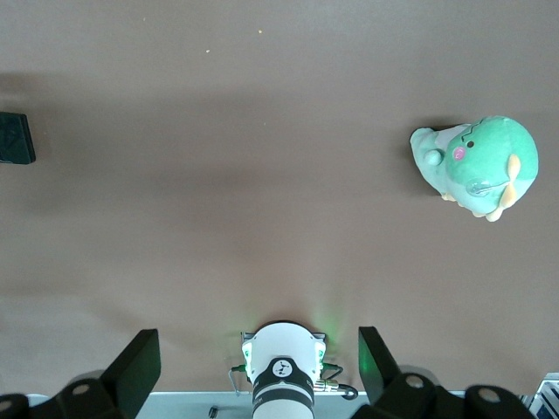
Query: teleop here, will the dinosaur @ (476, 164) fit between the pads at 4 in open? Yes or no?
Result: No.
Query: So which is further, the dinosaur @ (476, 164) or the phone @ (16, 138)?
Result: phone
